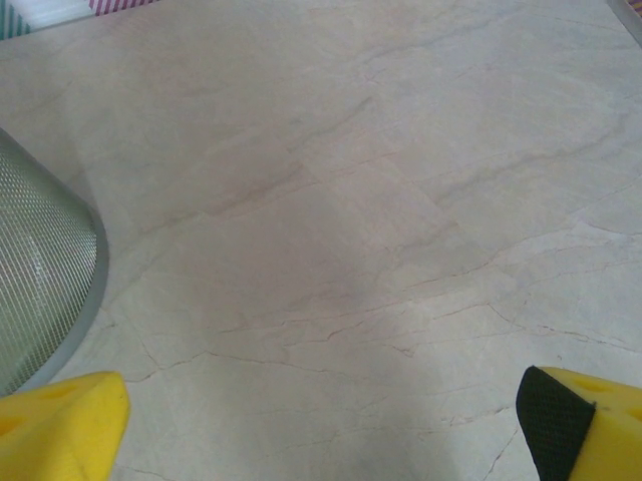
Prompt: Depth ordering question: the spot at pixel <52, 357> in front of the spot at pixel <89, 103> relative to the camera? True or false?
Response: true

Prompt: Estimate, in the real 3D scene, the distance from the spot at pixel <52, 357> to the spot at pixel <89, 103>. [centimetres] Round it.
Response: 29

Prompt: Report the depth value at the spot at pixel <315, 191>. [centimetres] Round it.
Response: 33

Prompt: How far apart are the spot at pixel <523, 281> and the spot at pixel <431, 109> in real space, point to point (centimetres)? Round it.
Response: 17

Prompt: The spot at pixel <523, 281> vs the spot at pixel <431, 109>, which is nearer the lens?
Response: spot at pixel <523, 281>

Prompt: Of the spot at pixel <447, 367> and the spot at pixel <413, 213>, which has the smaller depth?
Response: spot at pixel <447, 367>

Prompt: What's the as-the-crow-flies distance from the spot at pixel <315, 191> to the spot at pixel <413, 213> (centimetres)? Round it.
Response: 8

